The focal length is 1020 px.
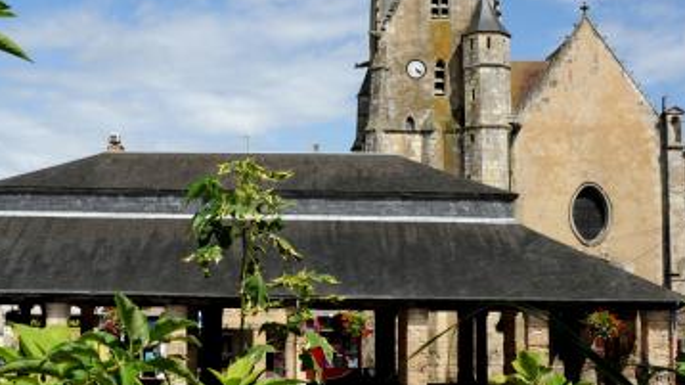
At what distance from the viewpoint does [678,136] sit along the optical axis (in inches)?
1443

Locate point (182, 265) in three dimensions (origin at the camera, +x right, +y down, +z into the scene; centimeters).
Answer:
(-371, 169, 2349)

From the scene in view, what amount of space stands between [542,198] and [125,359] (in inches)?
1385

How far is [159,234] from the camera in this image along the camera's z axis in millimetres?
25427

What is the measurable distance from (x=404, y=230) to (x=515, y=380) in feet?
75.1

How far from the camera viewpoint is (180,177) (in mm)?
28178

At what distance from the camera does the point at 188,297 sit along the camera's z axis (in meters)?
22.0

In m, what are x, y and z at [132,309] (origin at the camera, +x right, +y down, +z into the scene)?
(-0.48, 0.27, 2.30)

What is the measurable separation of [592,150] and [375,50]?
10.0 m

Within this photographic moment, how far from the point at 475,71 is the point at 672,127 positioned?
7105 millimetres

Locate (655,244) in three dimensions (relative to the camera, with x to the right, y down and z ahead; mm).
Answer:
(10704, 1758, 35948)

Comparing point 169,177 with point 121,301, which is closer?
point 121,301

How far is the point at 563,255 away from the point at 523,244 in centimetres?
114

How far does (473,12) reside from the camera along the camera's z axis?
40.3 meters

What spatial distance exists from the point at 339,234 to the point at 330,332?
25.0ft

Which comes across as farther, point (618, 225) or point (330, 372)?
point (618, 225)

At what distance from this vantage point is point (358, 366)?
34.0 meters

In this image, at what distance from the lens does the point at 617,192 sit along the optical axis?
119 ft

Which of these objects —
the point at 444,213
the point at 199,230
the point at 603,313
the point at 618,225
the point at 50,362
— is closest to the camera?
the point at 50,362

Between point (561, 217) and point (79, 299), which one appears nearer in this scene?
point (79, 299)

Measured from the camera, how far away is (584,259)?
81.9 ft

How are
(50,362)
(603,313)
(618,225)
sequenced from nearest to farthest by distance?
(50,362) < (603,313) < (618,225)

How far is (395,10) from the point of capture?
40.8m
